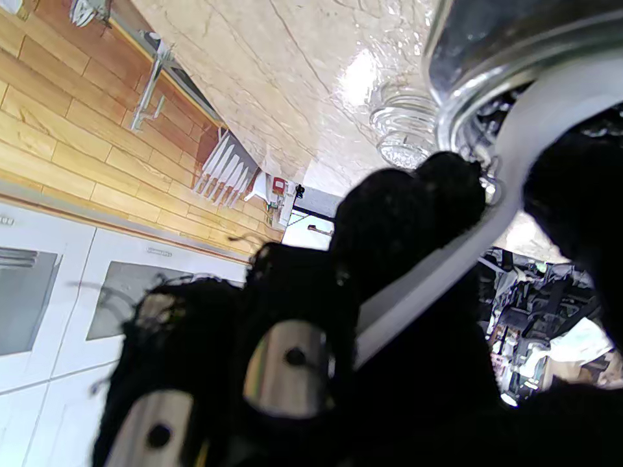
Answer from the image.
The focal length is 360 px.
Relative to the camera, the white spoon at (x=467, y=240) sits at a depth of 8.0 cm.
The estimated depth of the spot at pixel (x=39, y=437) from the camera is 48.9 cm.
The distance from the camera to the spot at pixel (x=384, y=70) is 27.8 cm.
